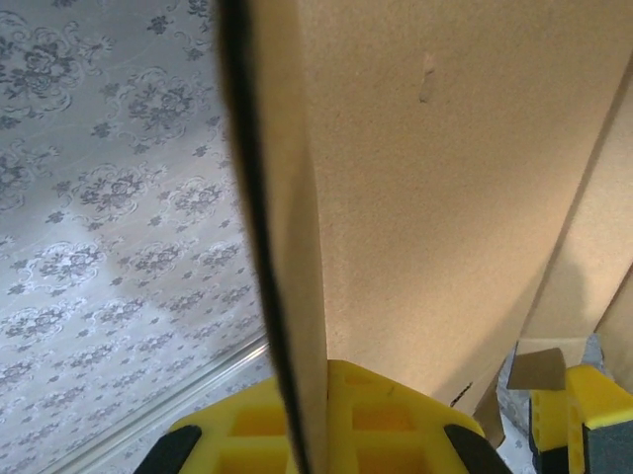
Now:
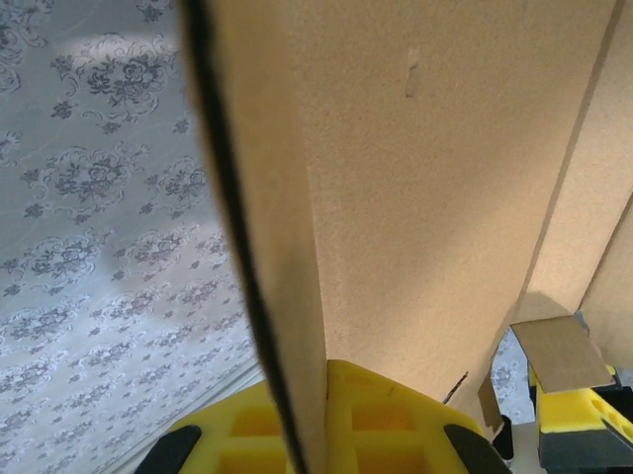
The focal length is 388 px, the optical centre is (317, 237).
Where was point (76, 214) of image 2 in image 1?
out of view
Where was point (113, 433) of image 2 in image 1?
[6, 462]
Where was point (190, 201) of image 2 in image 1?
[111, 213]
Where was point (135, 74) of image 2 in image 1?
[41, 65]
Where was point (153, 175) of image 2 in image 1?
[65, 181]
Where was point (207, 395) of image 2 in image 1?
[129, 418]
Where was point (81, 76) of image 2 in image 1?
out of view
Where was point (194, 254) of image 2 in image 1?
[116, 270]
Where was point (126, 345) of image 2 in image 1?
[26, 365]
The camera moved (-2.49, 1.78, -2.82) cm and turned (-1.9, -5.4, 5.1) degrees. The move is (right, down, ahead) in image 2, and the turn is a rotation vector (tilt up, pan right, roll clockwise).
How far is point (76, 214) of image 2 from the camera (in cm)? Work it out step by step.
Same point in image 1: out of view, so can't triangulate
Depth ≈ 31.7 cm
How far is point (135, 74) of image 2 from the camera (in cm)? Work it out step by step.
Same point in image 1: (41, 65)
Lens distortion: small
With the camera's turn undone = (41, 65) rotated by (1.9, 5.4, -5.1) degrees = (76, 83)
Shift in x = 76 - 135 = -59 px
Pixels from centre = 76 - 317 = -241 px
Depth = (focal length × move right - pixels from centre × move ahead) / shift = (388 × (-2.49) - (-241) × (-2.82)) / (-59) = (-966.12 - 679.62) / (-59) = -1645.74 / (-59) = 27.9 cm
